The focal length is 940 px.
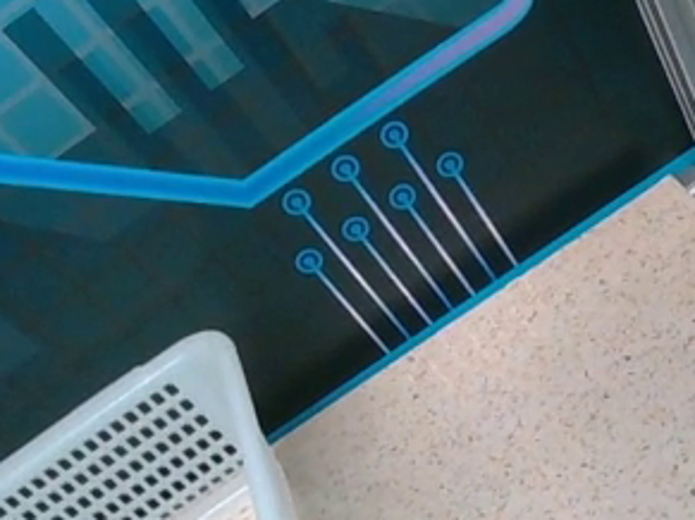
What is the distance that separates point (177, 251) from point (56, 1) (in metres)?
0.15

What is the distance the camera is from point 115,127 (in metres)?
0.56

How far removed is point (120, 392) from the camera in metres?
0.60

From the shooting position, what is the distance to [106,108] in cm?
55.0

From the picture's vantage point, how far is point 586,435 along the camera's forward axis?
501mm

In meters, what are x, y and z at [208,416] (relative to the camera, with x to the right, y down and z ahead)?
(-0.086, 0.100, 0.608)

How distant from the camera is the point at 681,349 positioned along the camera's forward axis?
0.50 metres

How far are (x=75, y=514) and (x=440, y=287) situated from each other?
11.01 inches

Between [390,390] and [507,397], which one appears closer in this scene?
[507,397]

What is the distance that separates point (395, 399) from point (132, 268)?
18.0cm

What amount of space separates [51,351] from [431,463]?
24.6 cm

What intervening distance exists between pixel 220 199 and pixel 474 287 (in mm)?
184

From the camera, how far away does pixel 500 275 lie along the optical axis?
65.5 centimetres

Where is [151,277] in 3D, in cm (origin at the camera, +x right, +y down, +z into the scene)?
(-11.7, 1.3, 60.5)

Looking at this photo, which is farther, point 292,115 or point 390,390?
point 390,390

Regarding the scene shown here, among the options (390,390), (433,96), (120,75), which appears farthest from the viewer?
(390,390)

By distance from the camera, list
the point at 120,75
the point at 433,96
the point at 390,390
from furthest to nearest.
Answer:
the point at 390,390, the point at 433,96, the point at 120,75

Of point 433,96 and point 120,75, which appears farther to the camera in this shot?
point 433,96

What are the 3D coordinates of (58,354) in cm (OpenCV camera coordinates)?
(-17.7, 6.1, 61.7)

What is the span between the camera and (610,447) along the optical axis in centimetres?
48.6

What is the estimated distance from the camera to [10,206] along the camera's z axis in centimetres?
56.7

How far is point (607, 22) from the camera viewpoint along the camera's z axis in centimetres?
57.8

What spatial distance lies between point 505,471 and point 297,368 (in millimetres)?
192
